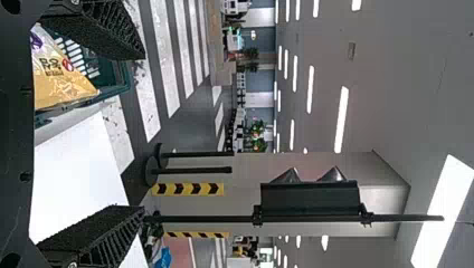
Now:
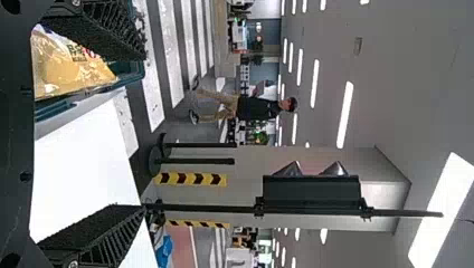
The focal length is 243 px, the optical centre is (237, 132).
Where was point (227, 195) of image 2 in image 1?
[225, 205]
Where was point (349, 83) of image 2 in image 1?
[344, 87]
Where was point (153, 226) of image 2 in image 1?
[151, 238]
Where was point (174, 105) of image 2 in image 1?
[171, 115]
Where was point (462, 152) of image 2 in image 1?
[459, 154]
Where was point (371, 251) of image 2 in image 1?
[373, 257]
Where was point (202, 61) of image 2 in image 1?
[198, 71]
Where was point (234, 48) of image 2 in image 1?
[229, 56]
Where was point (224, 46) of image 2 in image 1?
[219, 55]
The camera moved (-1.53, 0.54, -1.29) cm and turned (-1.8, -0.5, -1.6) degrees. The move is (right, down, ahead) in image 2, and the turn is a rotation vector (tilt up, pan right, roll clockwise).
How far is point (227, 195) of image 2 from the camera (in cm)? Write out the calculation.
In image 1: (225, 205)
Lens distortion: small
Without the rotation = (225, 205) rotated by (1.8, 0.5, 1.6) degrees = (225, 196)
Shift in x = 225 − 227 = -2 px, too small to triangulate
Estimated depth ≈ 268.6 cm
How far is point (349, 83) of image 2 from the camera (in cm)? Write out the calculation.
In image 1: (344, 87)
Lens distortion: small
Without the rotation = (344, 87) rotated by (1.8, 0.5, 1.6) degrees = (349, 82)
Shift in y = 82 − 83 = -1 px, too small to triangulate
Estimated depth ≈ 404.0 cm
